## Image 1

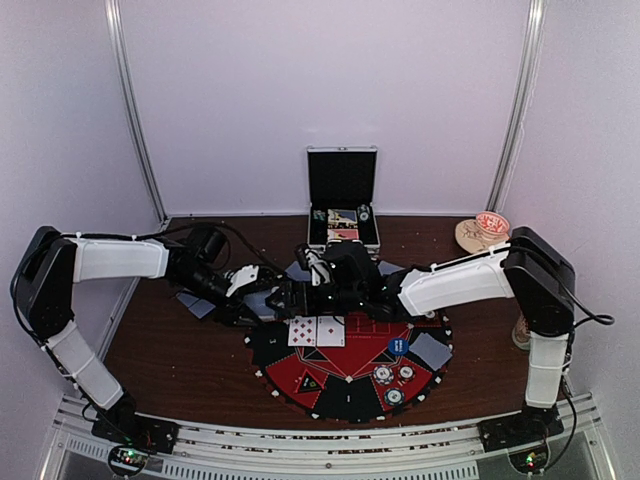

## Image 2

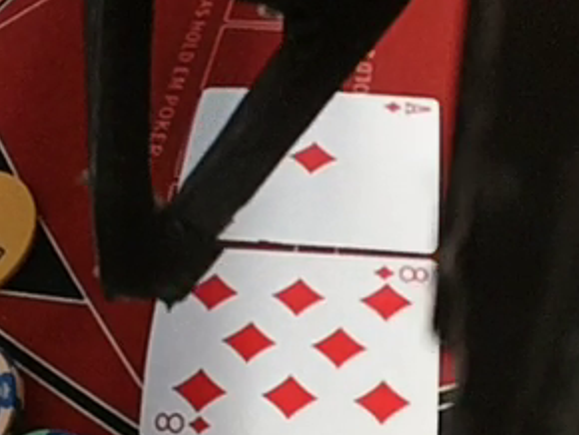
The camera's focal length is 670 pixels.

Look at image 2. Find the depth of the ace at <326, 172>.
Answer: 0.220m
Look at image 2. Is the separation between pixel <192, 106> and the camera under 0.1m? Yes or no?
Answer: no
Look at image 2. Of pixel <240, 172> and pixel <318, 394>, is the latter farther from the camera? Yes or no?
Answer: yes
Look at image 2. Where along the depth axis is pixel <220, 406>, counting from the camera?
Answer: 0.185m
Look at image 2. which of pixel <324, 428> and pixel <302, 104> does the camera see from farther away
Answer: pixel <324, 428>
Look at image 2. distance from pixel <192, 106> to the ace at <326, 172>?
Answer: 0.057m
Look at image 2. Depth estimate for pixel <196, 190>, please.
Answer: 0.118m
